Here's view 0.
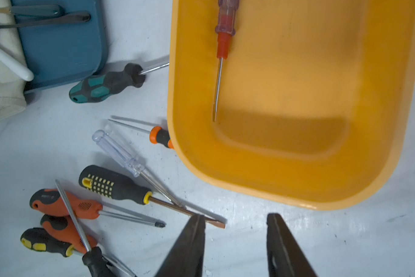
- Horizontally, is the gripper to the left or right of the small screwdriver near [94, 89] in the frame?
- right
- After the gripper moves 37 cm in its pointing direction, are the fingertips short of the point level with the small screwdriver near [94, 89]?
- no
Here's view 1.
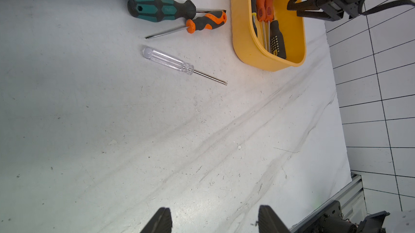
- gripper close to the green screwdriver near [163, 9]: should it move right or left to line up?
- left
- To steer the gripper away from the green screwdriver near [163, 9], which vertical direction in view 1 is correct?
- down
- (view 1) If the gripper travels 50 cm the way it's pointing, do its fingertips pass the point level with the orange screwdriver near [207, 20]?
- yes
